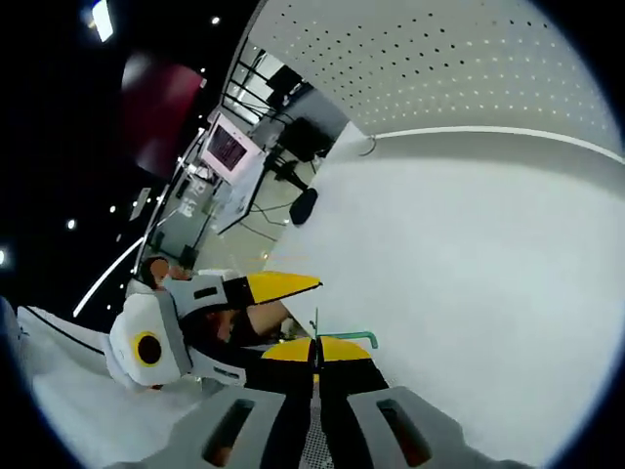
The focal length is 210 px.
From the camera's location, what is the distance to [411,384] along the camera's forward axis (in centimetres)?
17.1

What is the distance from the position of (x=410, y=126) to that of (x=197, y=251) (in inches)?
215.13

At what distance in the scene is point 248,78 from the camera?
12.614 ft

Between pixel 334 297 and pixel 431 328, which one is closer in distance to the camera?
pixel 431 328

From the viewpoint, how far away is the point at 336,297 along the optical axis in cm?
31.8

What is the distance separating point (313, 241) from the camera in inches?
17.02

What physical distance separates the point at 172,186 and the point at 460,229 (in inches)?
233.16

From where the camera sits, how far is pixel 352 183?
0.423 meters

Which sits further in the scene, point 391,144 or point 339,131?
point 339,131

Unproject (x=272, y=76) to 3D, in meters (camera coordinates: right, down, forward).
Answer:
(-0.561, -2.159, 2.025)

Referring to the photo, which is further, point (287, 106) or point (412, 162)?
point (287, 106)

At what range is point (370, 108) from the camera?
341 mm

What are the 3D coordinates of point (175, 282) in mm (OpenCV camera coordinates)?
(-118, 35, 142)

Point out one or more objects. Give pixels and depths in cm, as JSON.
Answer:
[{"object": "table", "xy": [469, 283], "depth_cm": 17.8}]

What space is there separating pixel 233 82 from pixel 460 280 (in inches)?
242.45

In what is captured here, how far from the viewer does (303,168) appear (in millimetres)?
2804

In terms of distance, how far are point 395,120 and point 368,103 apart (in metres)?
0.063

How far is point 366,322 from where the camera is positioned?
25.7cm
